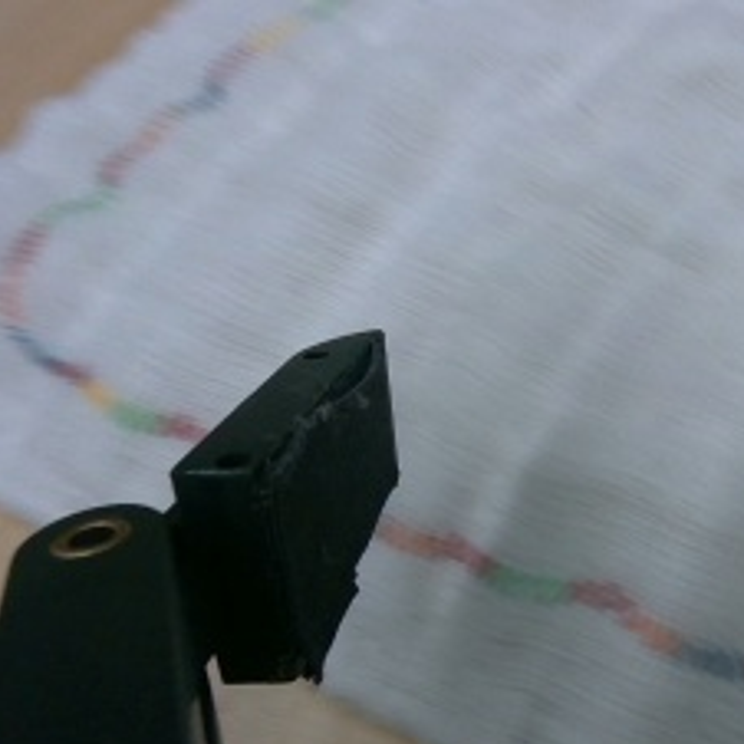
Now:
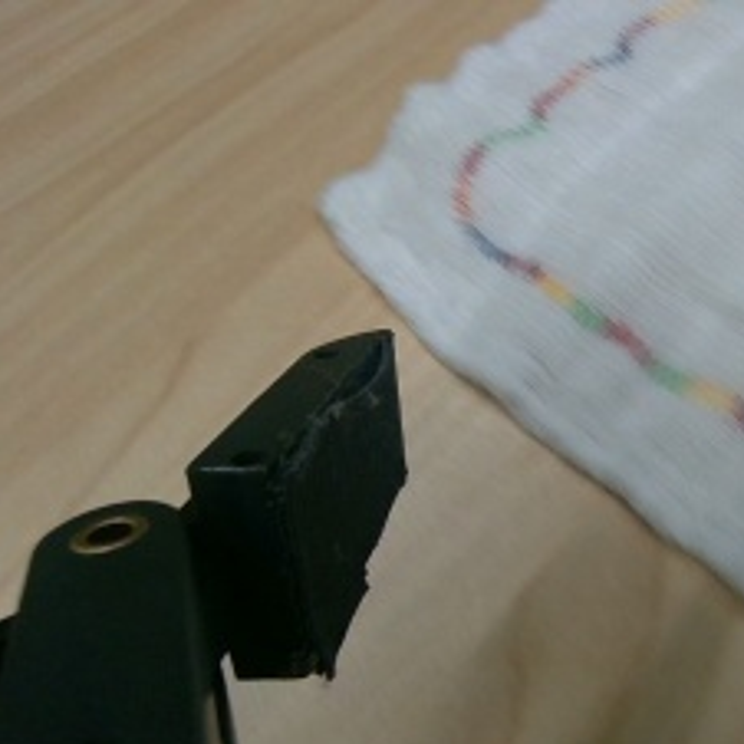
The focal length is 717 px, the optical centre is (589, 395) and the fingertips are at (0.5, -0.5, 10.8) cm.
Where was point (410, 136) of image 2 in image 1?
out of view
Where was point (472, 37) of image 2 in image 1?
[39, 90]
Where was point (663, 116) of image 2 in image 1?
[240, 167]
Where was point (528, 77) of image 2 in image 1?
[103, 134]
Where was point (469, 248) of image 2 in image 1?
[14, 357]
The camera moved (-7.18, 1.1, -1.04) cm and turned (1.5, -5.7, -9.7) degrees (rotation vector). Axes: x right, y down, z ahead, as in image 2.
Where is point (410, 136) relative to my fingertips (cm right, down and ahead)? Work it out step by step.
In image 1: out of view, so can't triangulate
Depth by eye ≈ 18.6 cm
Right of the camera = (x − centre x) × depth ÷ focal length = (410 − 589) × 18.6 ÷ 717 = -4.6 cm
Down from the camera = (y − centre y) × depth ÷ focal length = (136 − 395) × 18.6 ÷ 717 = -6.7 cm
Offset = (right, down, depth) − fingertips = (-4.6, -6.7, 18.6) − (0.5, -0.5, 10.8) = (-5.1, -6.2, 7.8) cm
Between the fingers? no
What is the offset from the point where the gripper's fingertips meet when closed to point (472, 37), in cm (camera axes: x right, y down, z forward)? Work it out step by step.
In image 1: (39, 90)
Lens distortion: small
Without the rotation = (39, 90) rotated by (-1.5, 5.7, 9.7) degrees = (201, 54)
Parallax in x = 201 − 472 = -271 px
Pixels from centre = 201 − 589 = -388 px
Depth = (focal length × move right − pixels from centre × move ahead) ÷ parallax = (717 × (-7.18) − (-388) × (-1.04)) ÷ (-271) = (-5148.06 − 403.52) ÷ (-271) = -5551.58 ÷ (-271) = 20.5 cm
Right of the camera = (x − centre x) × depth ÷ focal length = (472 − 589) × 20.5 ÷ 717 = -3.3 cm
Down from the camera = (y − centre y) × depth ÷ focal length = (37 − 395) × 20.5 ÷ 717 = -10.2 cm
Offset = (right, down, depth) − fingertips = (-3.3, -10.2, 20.5) − (0.5, -0.5, 10.8) = (-3.8, -9.7, 9.7) cm
Between the fingers? no
